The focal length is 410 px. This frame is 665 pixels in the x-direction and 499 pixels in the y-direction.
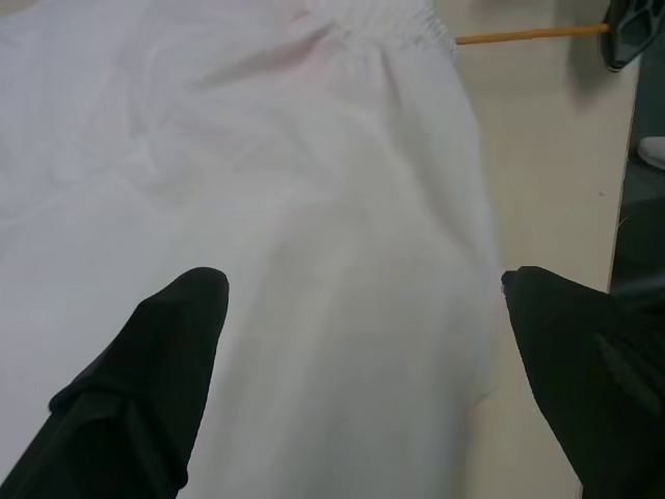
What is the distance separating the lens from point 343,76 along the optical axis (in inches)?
9.11

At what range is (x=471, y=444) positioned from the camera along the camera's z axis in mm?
136

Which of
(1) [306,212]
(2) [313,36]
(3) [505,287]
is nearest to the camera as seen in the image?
(3) [505,287]

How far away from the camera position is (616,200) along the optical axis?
194mm

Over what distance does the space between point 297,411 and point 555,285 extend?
3.87 inches

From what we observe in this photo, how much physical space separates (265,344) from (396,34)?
0.214 metres

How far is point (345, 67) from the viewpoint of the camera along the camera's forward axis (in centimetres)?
23.7

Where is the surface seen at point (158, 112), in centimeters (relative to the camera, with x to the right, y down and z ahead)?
(-9.6, -7.6, 22.7)

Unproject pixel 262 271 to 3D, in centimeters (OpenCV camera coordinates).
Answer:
(-2.9, 0.9, 17.3)

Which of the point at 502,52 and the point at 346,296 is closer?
the point at 346,296

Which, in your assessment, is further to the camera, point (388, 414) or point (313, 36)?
point (313, 36)

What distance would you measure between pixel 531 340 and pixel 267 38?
0.236 metres

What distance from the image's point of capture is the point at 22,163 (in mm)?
223

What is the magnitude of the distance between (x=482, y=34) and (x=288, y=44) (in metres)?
0.125

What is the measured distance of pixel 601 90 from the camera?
23.1 cm

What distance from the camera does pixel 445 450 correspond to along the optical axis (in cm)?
13.6

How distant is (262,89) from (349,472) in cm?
19.3

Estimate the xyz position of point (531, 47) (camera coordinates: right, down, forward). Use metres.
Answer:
(0.125, -0.127, 0.255)

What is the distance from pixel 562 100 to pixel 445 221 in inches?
4.67

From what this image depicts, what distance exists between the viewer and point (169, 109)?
0.745 ft

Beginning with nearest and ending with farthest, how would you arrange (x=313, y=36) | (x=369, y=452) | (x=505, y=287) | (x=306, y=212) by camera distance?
(x=505, y=287) < (x=369, y=452) < (x=306, y=212) < (x=313, y=36)

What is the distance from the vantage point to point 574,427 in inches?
2.82
